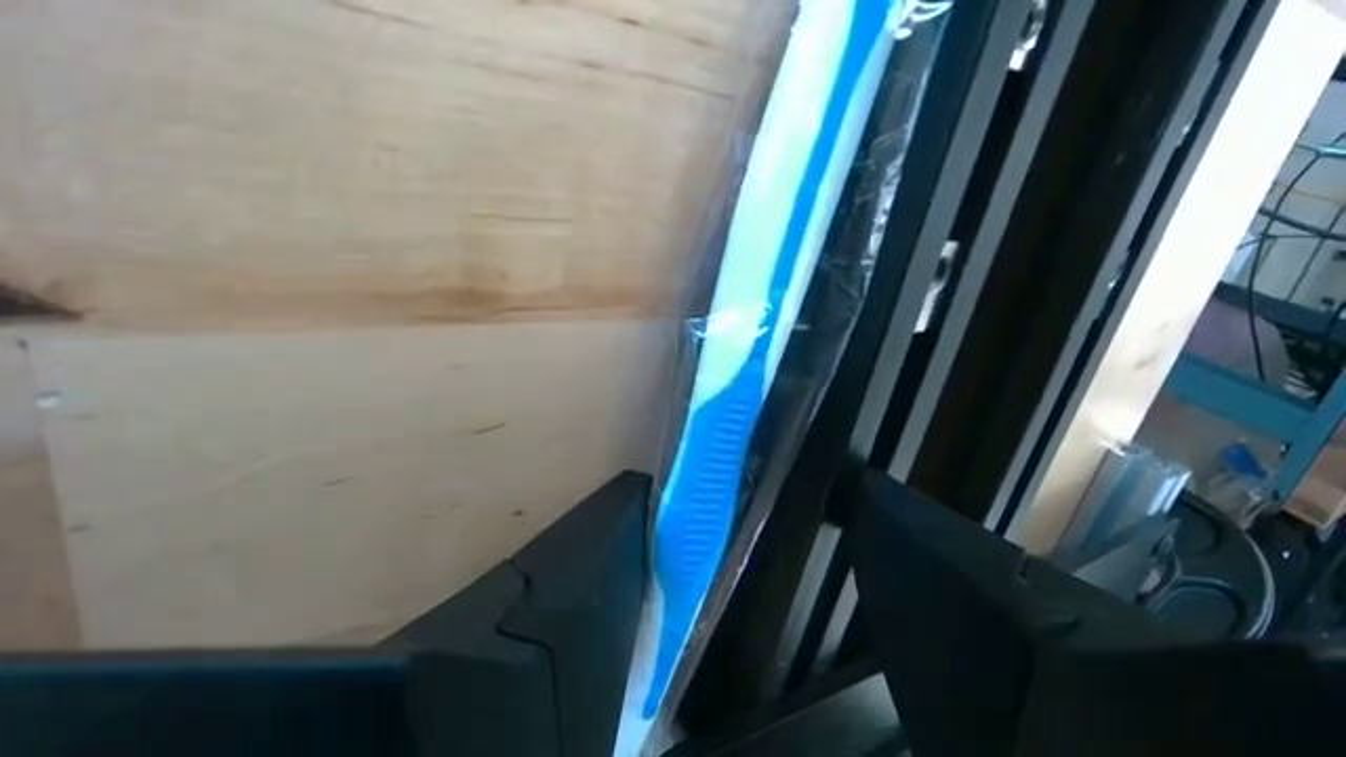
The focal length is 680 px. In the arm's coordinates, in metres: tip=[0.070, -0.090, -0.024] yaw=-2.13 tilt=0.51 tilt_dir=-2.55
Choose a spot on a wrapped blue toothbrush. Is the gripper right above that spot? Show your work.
Wrapped blue toothbrush: pixel (726, 423)
Spot straight below the gripper: (752, 492)
Offset right in the image ≈ -0.008 m
Offset up in the image ≈ 0.021 m
Image right, in the arm's axes = (cos(yaw), sin(yaw)) = (cos(-2.13), sin(-2.13)) = (-0.531, -0.848)
Image up, in the arm's axes = (-sin(yaw), cos(yaw)) = (0.848, -0.531)
Move = offset right × image right + offset up × image up = -0.008 × (-0.531, -0.848) + 0.021 × (0.848, -0.531) = (0.022, -0.004) m
Target = tip + move = (0.070, -0.090) + (0.022, -0.004) = (0.092, -0.094) m
Length of the move = √(0.022² + (-0.004)²) = 0.022 m
Lined up (within 0.02 m)? 0.022 ≥ 0.02, so no
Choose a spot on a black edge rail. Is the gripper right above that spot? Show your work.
Black edge rail: pixel (926, 316)
Spot straight below the gripper: (752, 492)
Offset right in the image ≈ 0.027 m
Offset up in the image ≈ 0.026 m
Image right, in the arm's axes = (cos(yaw), sin(yaw)) = (cos(-2.13), sin(-2.13)) = (-0.531, -0.848)
Image up, in the arm's axes = (-sin(yaw), cos(yaw)) = (0.848, -0.531)
Move = offset right × image right + offset up × image up = 0.027 × (-0.531, -0.848) + 0.026 × (0.848, -0.531) = (0.008, -0.037) m
Target = tip + move = (0.070, -0.090) + (0.008, -0.037) = (0.078, -0.127) m
Length of the move = √(0.008² + (-0.037)²) = 0.038 m
Lined up (within 0.02 m)? 0.038 ≥ 0.02, so no
